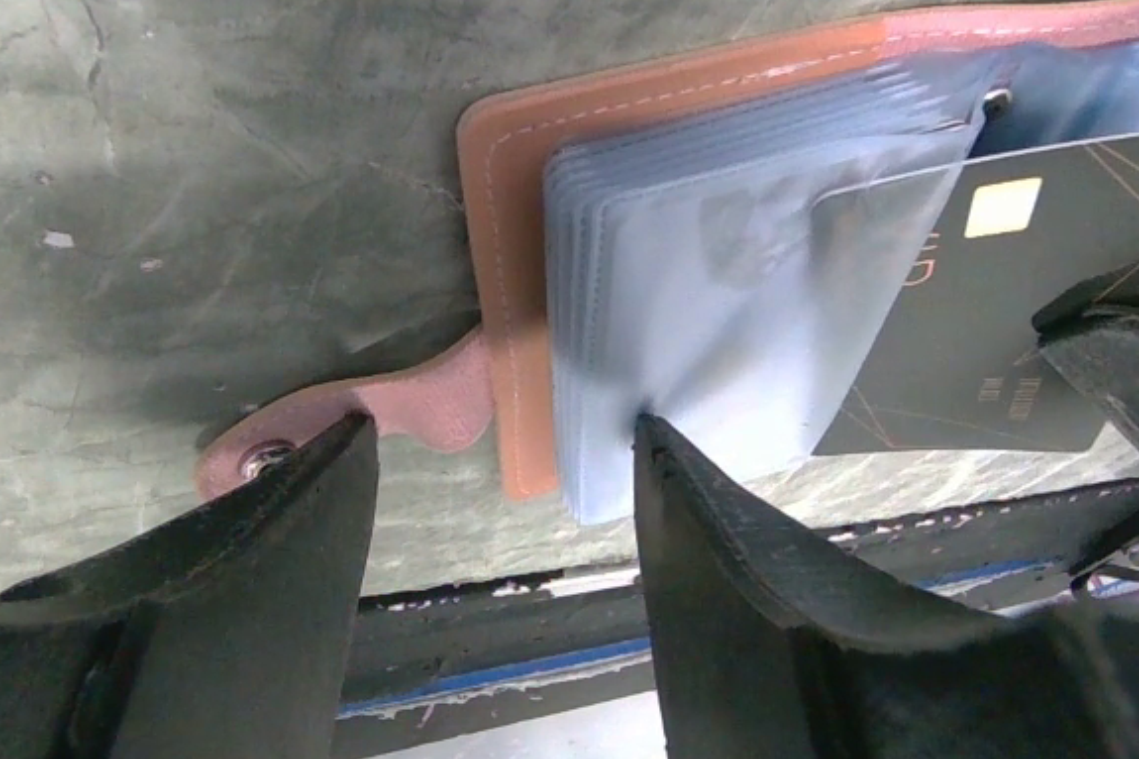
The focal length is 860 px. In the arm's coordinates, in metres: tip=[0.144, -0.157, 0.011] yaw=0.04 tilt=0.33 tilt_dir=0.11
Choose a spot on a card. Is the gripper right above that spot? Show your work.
Card: at (985, 304)
Spot straight below the gripper: (491, 407)
Error right in the picture ≈ 0.079 m
Error up in the picture ≈ 0.022 m
Picture right, in the arm's axes = (cos(yaw), sin(yaw)) = (cos(0.04), sin(0.04)) = (0.999, 0.040)
Picture up, in the arm's axes = (-sin(yaw), cos(yaw)) = (-0.040, 0.999)
Move = error right * picture right + error up * picture up = 0.079 * (0.999, 0.040) + 0.022 * (-0.040, 0.999) = (0.078, 0.025) m
Goal = tip + move = (0.144, -0.157) + (0.078, 0.025) = (0.222, -0.132) m
Length of the move = sqrt(0.078^2 + 0.025^2) = 0.082 m
Lined up (within 0.02 m)? 0.082 >= 0.02, so no
